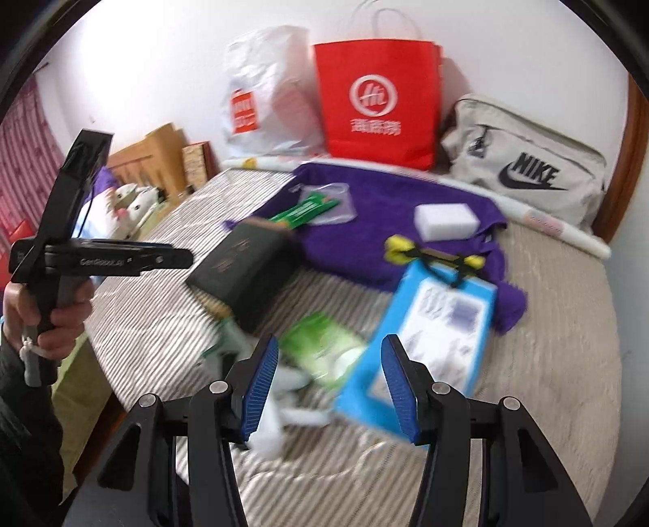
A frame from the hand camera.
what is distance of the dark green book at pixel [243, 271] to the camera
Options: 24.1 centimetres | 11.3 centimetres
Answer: 24.1 centimetres
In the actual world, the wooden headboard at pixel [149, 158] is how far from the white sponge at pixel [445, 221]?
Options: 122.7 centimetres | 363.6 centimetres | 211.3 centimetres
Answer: 122.7 centimetres
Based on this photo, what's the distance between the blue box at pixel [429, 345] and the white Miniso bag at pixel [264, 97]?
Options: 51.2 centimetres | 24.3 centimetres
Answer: 51.2 centimetres
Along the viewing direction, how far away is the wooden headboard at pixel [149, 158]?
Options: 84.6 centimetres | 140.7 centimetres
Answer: 84.6 centimetres
